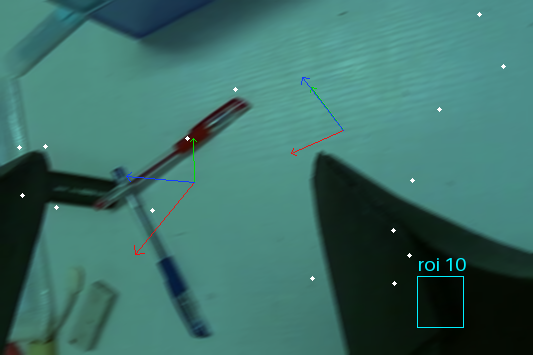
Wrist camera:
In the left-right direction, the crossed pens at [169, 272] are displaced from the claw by 0.7 inches left.
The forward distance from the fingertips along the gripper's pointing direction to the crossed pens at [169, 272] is 2.5 inches.
